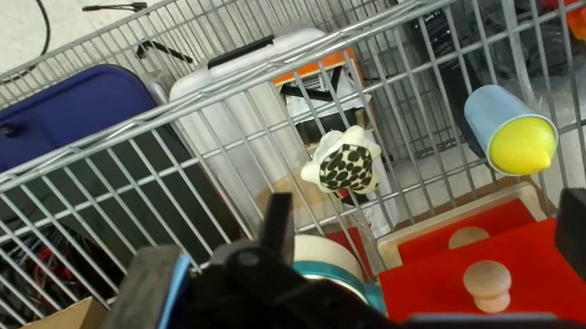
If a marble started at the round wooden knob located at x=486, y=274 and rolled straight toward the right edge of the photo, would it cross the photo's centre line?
no
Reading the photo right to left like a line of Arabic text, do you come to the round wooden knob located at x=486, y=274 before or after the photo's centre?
before
